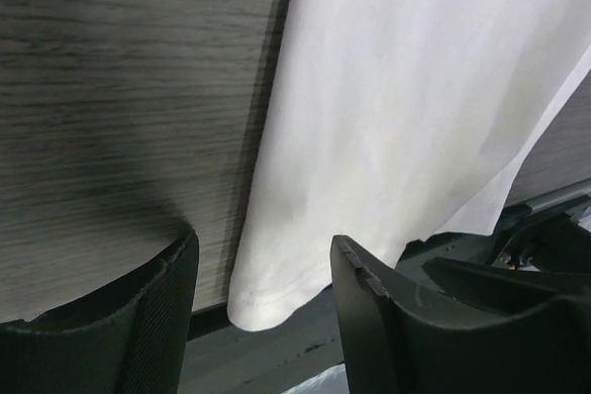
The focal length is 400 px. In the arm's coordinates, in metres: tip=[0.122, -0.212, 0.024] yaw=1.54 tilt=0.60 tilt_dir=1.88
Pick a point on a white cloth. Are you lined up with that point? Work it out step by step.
White cloth: at (430, 62)
Spot straight below the gripper: (252, 222)
Gap right in the picture ≈ 0.089 m
Gap up in the picture ≈ 0.047 m
Picture right, in the arm's axes = (cos(yaw), sin(yaw)) = (cos(1.54), sin(1.54)) = (0.031, 1.000)
Picture up, in the arm's axes = (-sin(yaw), cos(yaw)) = (-1.000, 0.031)
Move = gap right × picture right + gap up × picture up = 0.089 × (0.031, 1.000) + 0.047 × (-1.000, 0.031) = (-0.044, 0.090) m
New position = tip + move = (0.122, -0.212) + (-0.044, 0.090) = (0.078, -0.122) m
Length of the move = √((-0.044)² + 0.090²) = 0.100 m
Lined up (within 0.02 m)? 0.100 ≥ 0.02, so no
